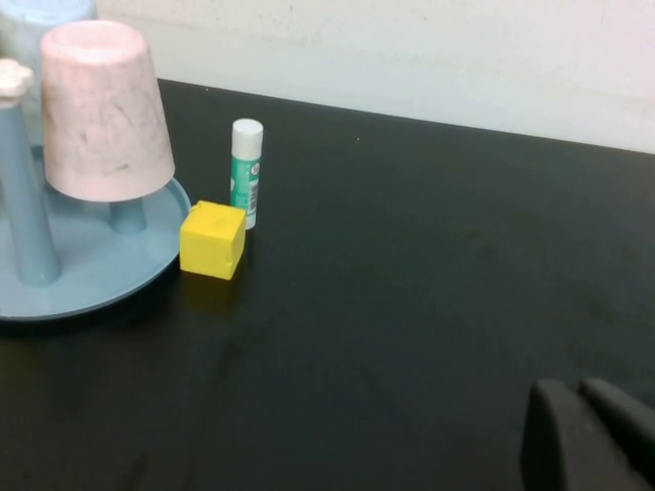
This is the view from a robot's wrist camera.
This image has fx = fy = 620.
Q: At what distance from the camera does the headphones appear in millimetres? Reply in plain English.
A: This photo doesn't show any headphones.
Q: the depth at pixel [648, 217] in millimetres? Reply in plain English.
A: That's 510 mm.
Q: Where in the image do you see the pink cup, and how far from the camera (in millimetres)?
A: [103, 114], 311 mm
Q: What's the depth to pixel [511, 268] in millimetres? Reply in plain English.
A: 436 mm from the camera.
